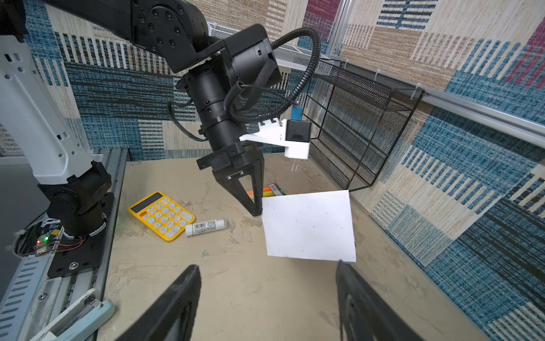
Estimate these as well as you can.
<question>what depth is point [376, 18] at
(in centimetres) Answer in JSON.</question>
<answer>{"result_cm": 61.5}</answer>
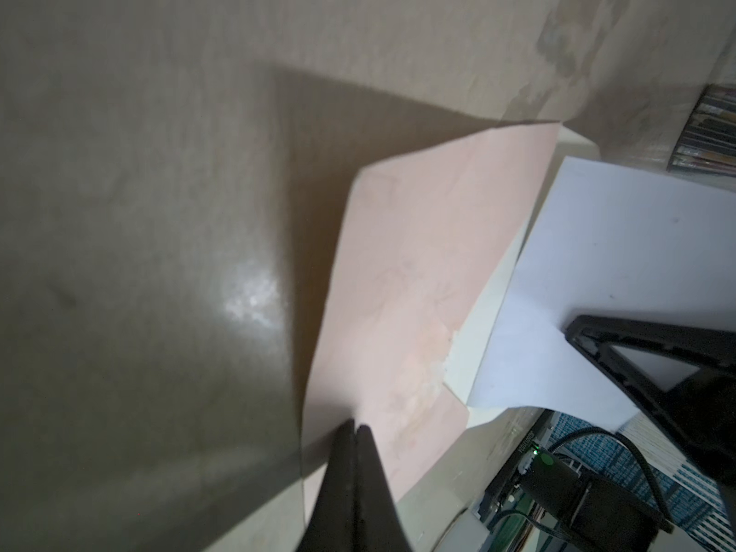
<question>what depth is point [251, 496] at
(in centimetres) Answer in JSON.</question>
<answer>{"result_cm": 7.8}</answer>
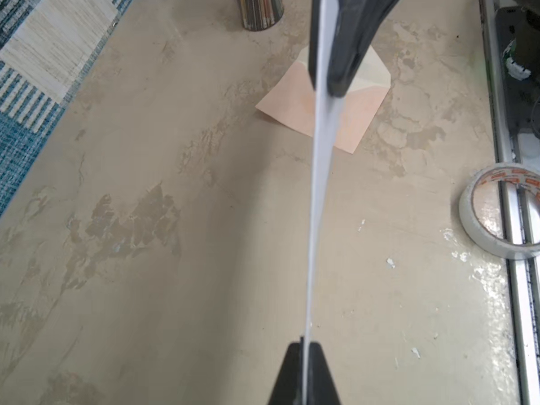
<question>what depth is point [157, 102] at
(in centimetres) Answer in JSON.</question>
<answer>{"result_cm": 53.0}</answer>
